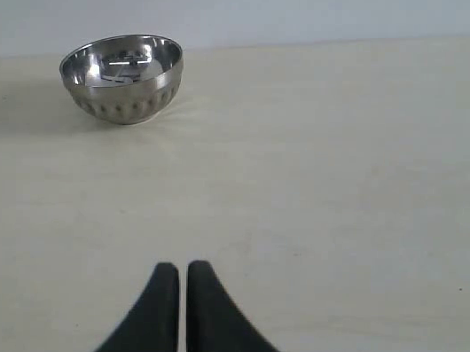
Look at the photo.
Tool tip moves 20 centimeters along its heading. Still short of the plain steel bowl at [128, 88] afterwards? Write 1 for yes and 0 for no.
1
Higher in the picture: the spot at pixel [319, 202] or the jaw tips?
The spot at pixel [319, 202].
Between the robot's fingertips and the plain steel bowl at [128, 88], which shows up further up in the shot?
The plain steel bowl at [128, 88].
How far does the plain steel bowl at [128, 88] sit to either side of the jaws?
52 millimeters left.
